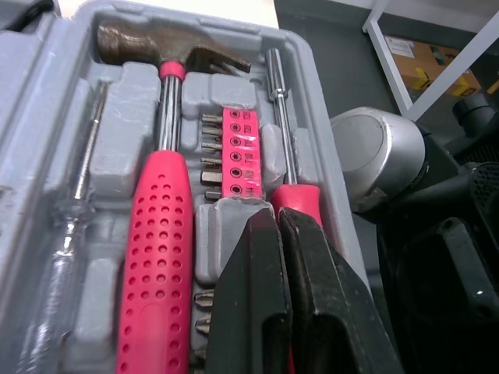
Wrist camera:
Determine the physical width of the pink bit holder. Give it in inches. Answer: Around 0.6 in, I'd say.
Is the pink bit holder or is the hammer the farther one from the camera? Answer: The pink bit holder sits farther back.
